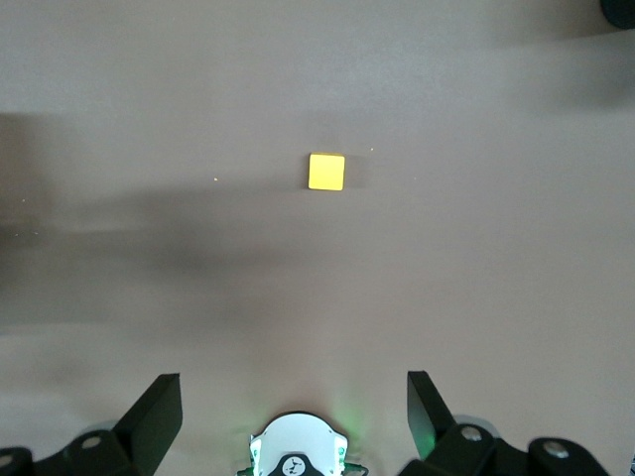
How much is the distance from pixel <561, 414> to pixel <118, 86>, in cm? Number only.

97.6

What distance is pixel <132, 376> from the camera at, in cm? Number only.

72.3

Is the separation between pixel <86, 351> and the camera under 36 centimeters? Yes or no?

no

